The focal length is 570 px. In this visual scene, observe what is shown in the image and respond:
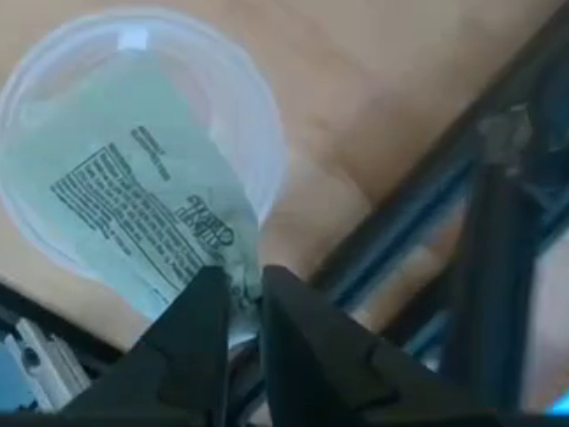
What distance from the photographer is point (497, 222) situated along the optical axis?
23.0 cm

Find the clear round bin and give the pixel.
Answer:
[230, 99]

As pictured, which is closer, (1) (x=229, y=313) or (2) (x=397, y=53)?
(1) (x=229, y=313)

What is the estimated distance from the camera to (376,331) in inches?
12.19

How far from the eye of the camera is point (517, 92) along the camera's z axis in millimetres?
256

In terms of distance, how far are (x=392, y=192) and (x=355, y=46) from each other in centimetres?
7.3

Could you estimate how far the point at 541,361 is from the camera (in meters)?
0.34

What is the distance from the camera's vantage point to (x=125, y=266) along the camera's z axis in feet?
0.31

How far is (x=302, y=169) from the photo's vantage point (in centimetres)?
27.1

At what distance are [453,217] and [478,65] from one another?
6.9 cm

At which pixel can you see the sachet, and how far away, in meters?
(136, 181), 0.090 meters

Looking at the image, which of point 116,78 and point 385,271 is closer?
point 116,78

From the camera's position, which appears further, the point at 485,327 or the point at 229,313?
the point at 485,327

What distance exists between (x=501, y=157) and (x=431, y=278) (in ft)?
0.26

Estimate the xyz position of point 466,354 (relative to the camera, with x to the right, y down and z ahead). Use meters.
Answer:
(0.062, 0.049, 0.213)

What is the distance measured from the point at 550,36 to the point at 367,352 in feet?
0.77

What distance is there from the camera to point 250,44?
0.790 feet

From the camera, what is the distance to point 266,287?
9.6cm

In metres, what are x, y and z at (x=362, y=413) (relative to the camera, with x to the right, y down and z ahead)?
(0.008, 0.020, 0.061)
